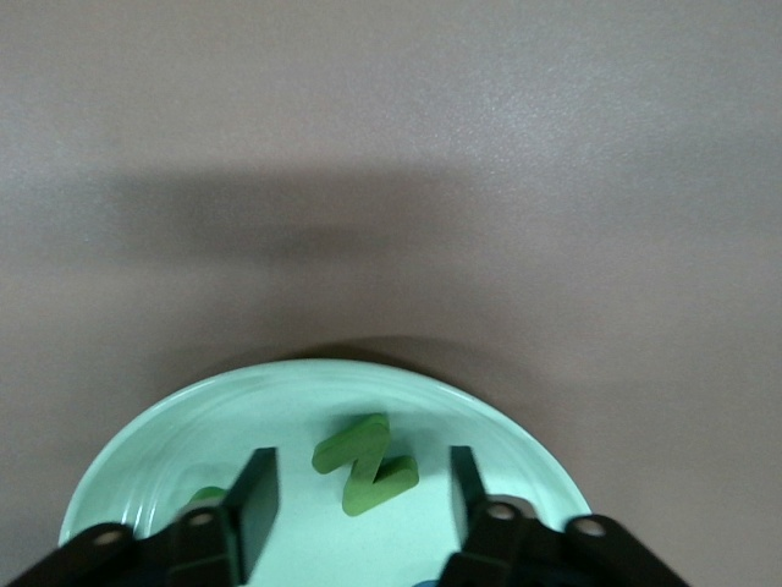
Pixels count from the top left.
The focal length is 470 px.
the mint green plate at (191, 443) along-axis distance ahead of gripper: 0.9 cm
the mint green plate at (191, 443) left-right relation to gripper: Left
